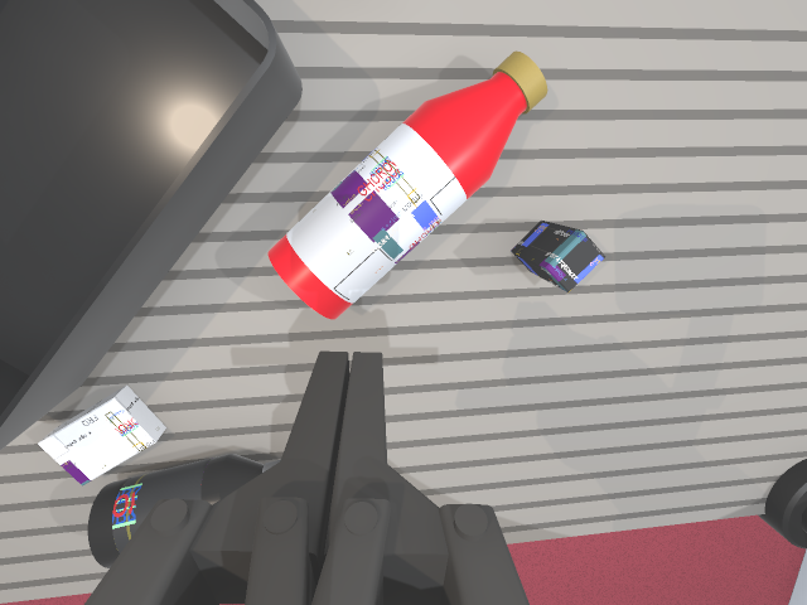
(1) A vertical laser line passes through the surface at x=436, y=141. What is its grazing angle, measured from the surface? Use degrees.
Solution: Approx. 69 deg
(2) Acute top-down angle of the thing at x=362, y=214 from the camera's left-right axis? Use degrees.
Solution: Approx. 42 deg
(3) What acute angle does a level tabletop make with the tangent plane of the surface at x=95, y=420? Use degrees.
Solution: Approx. 1 deg
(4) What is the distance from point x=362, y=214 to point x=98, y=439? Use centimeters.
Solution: Approx. 23.1 cm
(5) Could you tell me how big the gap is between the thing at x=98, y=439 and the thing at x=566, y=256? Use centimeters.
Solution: Approx. 27.2 cm
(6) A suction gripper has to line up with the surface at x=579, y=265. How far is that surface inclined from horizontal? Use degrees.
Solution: Approx. 0 deg
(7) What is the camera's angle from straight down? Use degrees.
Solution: Approx. 18 deg
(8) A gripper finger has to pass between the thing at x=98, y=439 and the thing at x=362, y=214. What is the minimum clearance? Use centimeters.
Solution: Approx. 14.3 cm
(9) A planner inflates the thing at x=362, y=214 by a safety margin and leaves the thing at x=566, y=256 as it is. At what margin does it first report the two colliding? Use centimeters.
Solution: Approx. 5.3 cm
